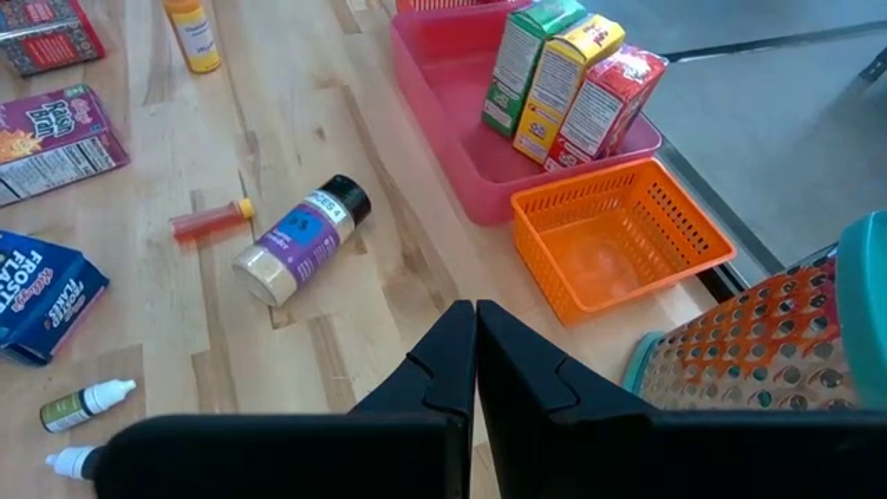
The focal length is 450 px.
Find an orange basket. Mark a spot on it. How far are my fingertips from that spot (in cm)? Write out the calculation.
Where the fingertips would meet: at (483, 324), depth ≈ 10.9 cm
Orange basket: at (614, 233), depth ≈ 42.4 cm
Forward = object depth - fingertip depth = 42.4 - 10.9 = 31.5 cm
Right of the fingertips ≈ 15.5 cm
Down from the fingertips ≈ -3.2 cm
Distance = √(forward² + right² + down²) = √(31.5² + 15.5² + (-3.2)²) = 35.3 cm
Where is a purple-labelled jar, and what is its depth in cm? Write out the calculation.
Pixel: (275, 265)
Opposite edges: (249, 289), (362, 188)
Span in the image = √((362 - 249)² + (289 - 188)²) = 152 px
True span ≈ 11.6 cm
Depth = focal length × true span / span in the image = 450 × 11.6 / 152 = 34.3 cm
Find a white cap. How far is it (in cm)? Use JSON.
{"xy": [65, 462], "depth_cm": 26.2}
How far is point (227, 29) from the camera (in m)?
0.539
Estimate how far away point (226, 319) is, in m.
0.337
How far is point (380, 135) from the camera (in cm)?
46.5
